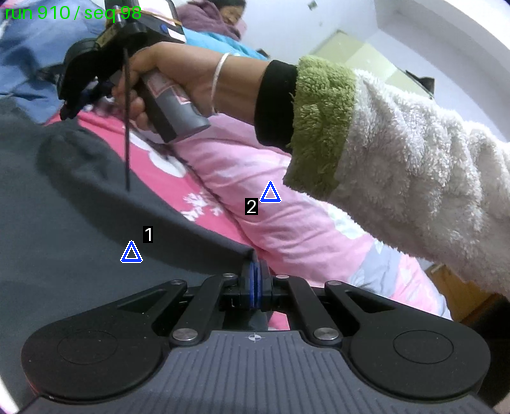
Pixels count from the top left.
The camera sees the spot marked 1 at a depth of 27 centimeters.
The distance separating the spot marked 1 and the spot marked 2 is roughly 27 centimeters.
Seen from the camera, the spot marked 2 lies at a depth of 44 centimeters.
